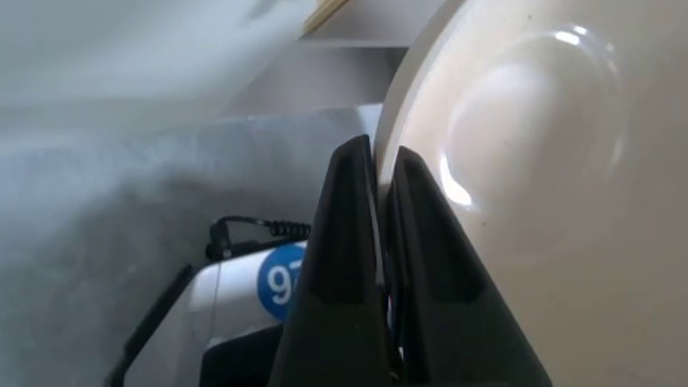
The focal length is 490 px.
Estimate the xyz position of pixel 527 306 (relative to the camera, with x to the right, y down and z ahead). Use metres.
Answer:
(0.071, 0.044, 0.189)

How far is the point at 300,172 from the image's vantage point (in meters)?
0.95

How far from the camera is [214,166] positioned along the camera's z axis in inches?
33.59

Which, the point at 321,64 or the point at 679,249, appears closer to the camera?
the point at 679,249

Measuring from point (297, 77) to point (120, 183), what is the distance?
13.10 inches

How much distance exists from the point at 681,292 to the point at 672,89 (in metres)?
0.08

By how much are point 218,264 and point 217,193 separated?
277 mm

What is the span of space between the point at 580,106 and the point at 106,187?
739mm

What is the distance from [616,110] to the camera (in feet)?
0.60

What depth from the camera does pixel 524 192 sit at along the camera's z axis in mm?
192

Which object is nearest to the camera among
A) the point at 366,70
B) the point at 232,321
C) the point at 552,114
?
the point at 552,114

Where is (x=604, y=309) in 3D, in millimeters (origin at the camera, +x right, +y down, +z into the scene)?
(102, 45, 189)

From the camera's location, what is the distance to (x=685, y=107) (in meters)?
0.18

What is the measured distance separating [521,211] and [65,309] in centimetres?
73.0

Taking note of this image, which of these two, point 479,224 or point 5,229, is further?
point 5,229

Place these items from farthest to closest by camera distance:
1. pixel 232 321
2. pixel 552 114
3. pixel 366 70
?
1. pixel 366 70
2. pixel 232 321
3. pixel 552 114

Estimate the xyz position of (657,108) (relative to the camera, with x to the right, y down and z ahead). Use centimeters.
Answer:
(11.8, -3.2, 17.9)

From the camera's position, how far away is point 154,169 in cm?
79.8

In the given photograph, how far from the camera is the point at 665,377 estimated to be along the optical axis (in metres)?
0.17

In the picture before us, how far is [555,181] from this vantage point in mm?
192

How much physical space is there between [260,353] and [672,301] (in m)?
0.52

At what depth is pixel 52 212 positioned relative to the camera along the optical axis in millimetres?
713
